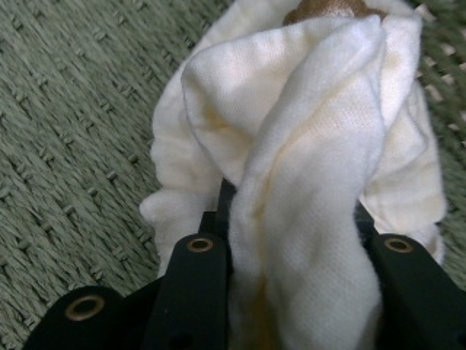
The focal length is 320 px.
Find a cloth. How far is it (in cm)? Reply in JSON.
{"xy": [291, 114], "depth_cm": 7.3}
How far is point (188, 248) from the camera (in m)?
0.075
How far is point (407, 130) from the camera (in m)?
0.094
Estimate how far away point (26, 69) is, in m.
0.130
